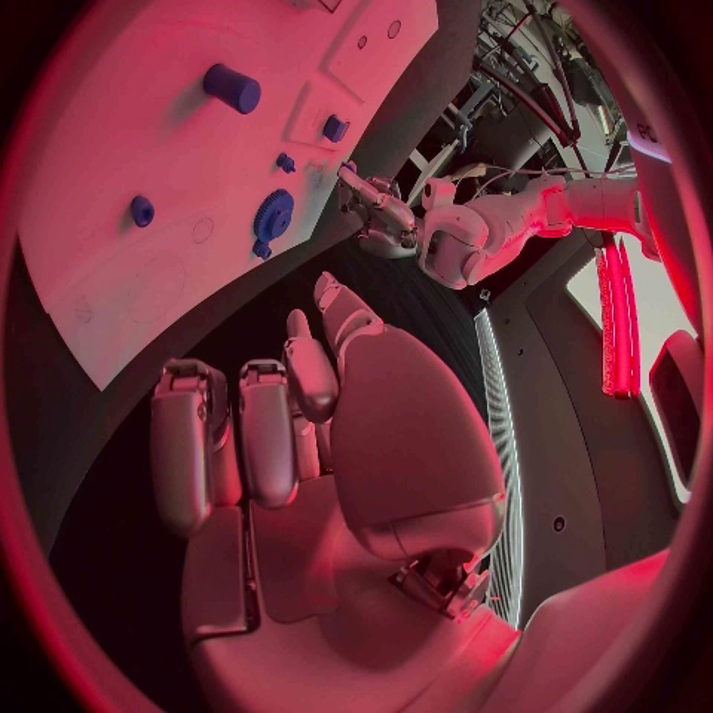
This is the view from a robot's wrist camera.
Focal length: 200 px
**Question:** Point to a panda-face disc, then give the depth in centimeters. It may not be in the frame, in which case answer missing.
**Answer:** missing

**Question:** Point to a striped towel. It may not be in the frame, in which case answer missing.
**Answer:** missing

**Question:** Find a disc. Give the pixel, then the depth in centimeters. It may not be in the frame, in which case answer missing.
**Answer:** <274, 216>, 21 cm

